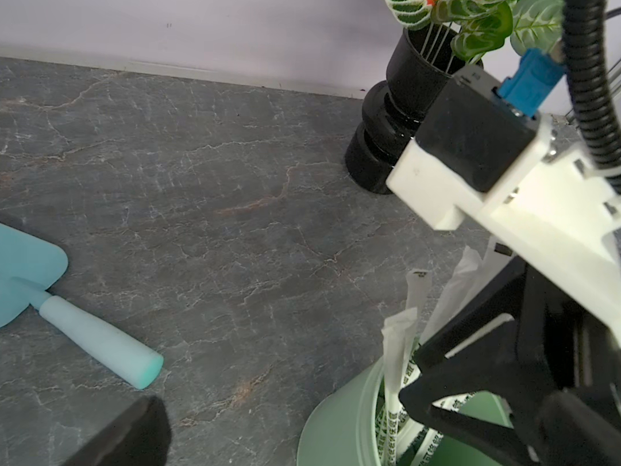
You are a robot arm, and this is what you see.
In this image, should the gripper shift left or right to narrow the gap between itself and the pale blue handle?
Left.
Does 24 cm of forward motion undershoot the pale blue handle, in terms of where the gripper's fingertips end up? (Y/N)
N.
